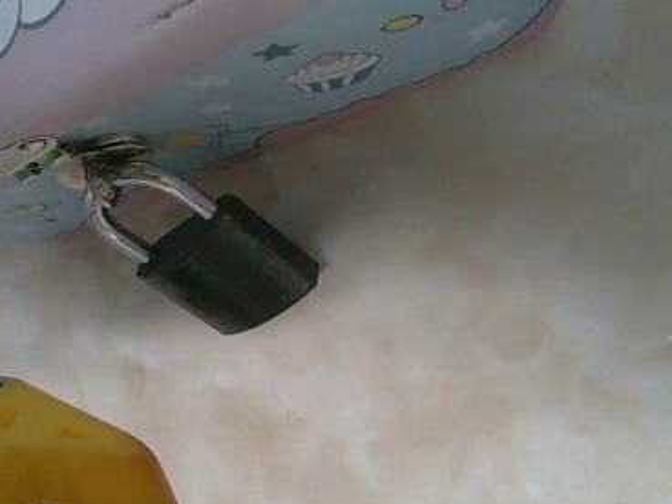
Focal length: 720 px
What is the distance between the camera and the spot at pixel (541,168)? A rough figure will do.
0.14 m.
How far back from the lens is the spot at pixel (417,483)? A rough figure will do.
0.16 m.
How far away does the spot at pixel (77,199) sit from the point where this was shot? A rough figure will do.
0.17 m.
